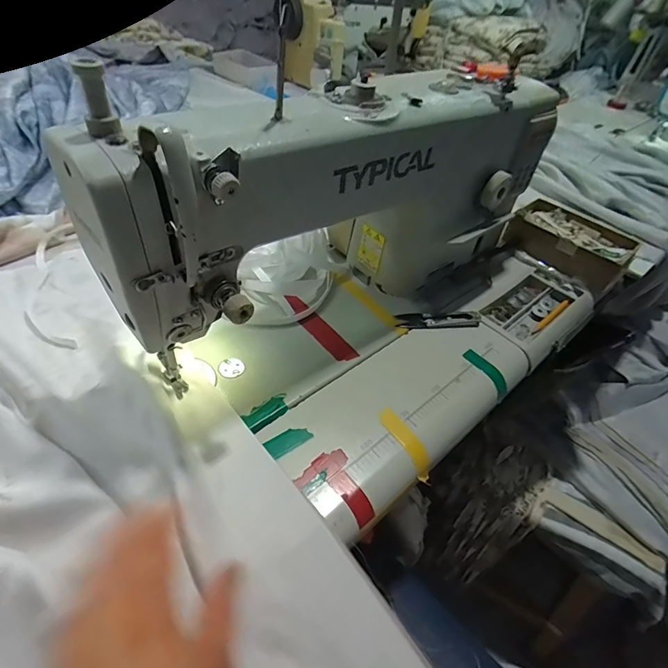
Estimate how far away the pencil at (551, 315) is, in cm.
52.7
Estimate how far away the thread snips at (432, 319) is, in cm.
48.0
